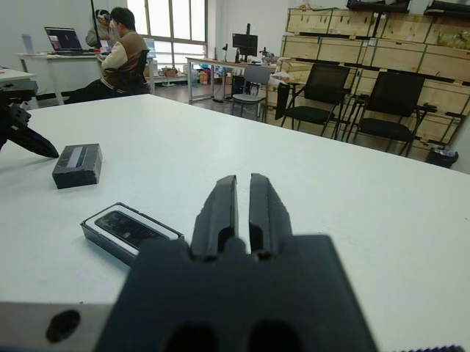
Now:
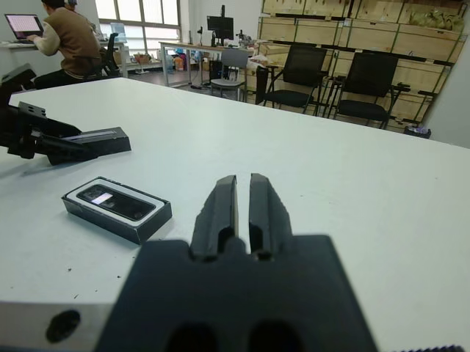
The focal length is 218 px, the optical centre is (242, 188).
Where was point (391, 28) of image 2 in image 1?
[418, 49]
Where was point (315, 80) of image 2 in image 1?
[337, 97]
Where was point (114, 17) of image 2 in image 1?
[146, 32]
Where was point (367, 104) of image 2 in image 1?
[390, 123]
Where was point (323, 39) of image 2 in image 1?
[346, 57]
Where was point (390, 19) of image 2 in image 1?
[416, 39]
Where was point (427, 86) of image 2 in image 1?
[454, 107]
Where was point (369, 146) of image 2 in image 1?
[393, 176]
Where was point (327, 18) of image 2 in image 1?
[351, 37]
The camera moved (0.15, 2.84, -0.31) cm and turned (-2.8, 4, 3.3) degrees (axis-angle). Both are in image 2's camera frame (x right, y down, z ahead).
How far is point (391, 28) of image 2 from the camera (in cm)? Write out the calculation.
Same point in image 1: (418, 49)
Lens distortion: small
Without the rotation = (418, 49) rotated by (2.8, -4, -3.3) degrees = (391, 32)
Shift in y = 32 - 28 = 4 px, too small to triangulate
Depth ≈ 210.6 cm
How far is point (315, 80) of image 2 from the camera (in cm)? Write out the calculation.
Same point in image 1: (337, 97)
Lens distortion: small
Without the rotation = (337, 97) rotated by (2.8, -4, -3.3) degrees = (316, 82)
Shift in y = 82 - 80 = 2 px, too small to triangulate
Depth ≈ 239.9 cm
